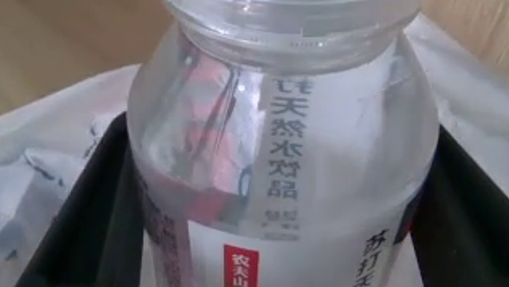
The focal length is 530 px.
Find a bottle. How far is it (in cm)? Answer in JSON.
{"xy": [284, 112], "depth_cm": 7.5}
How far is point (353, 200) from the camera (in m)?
0.081
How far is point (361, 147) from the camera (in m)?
0.079
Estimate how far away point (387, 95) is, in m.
0.079
